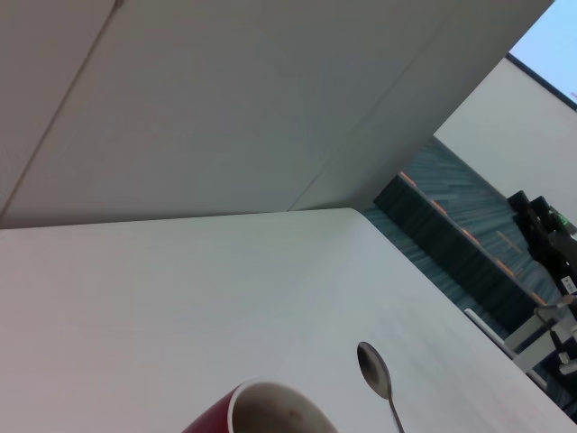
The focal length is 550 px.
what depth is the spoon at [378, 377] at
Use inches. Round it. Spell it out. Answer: Twenty-two inches
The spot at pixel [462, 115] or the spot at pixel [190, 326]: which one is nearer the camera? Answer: The spot at pixel [190, 326]
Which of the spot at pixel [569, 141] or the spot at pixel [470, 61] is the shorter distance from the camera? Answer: The spot at pixel [470, 61]
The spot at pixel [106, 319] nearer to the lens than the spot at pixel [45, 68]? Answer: No
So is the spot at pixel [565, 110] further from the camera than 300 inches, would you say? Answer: No
